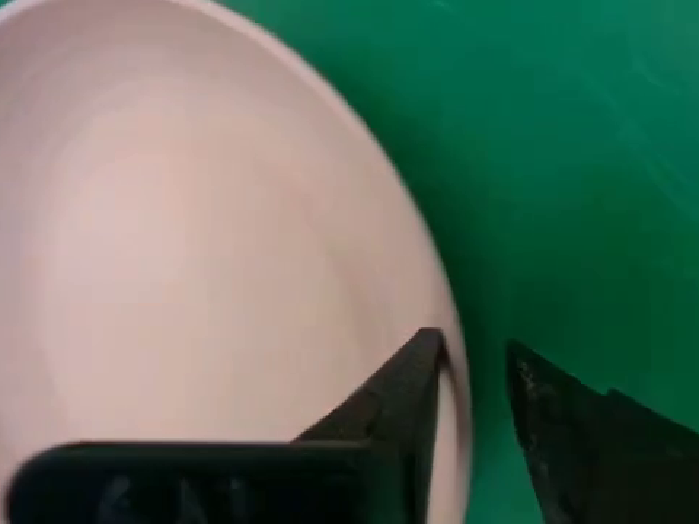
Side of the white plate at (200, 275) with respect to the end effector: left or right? left
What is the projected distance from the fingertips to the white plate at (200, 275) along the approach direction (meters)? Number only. 0.040
